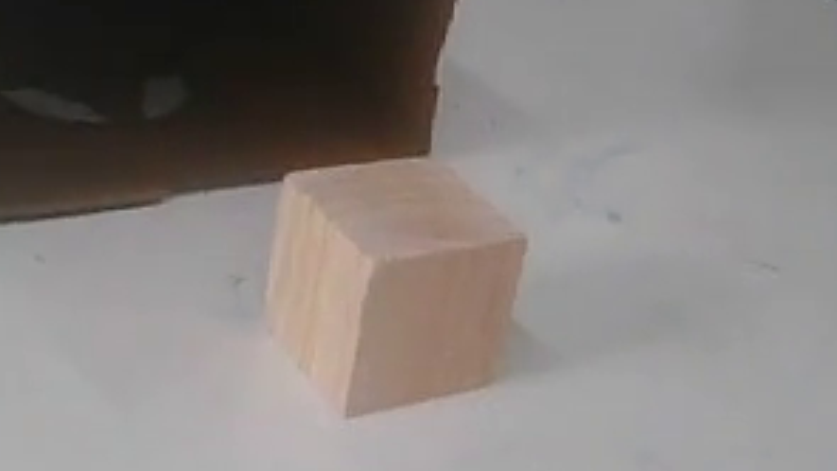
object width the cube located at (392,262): 89 mm.
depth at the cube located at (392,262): 424 mm.
